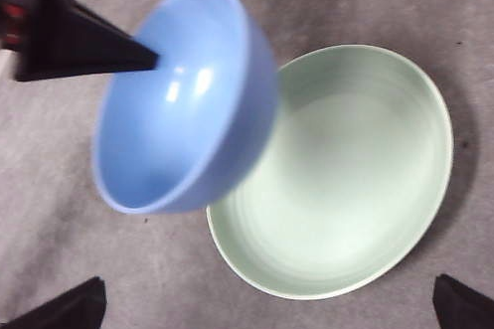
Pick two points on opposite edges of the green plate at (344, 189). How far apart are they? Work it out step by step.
True size ~ 18.8 cm
Edge pixels: (278, 295), (402, 57)
Size in pixels = sqrt((402 - 278)**2 + (295 - 57)**2) = 268 px
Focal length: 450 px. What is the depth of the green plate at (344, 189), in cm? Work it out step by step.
Distance = focal length * true size / size in pixels = 450 * 18.8 / 268 = 31.6 cm
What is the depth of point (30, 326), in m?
0.093
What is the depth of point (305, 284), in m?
0.312
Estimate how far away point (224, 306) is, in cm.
36.2
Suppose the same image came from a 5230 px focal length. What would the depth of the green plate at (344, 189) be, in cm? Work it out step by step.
Distance = focal length * true size / size in pixels = 5230 * 18.8 / 268 = 366.9 cm
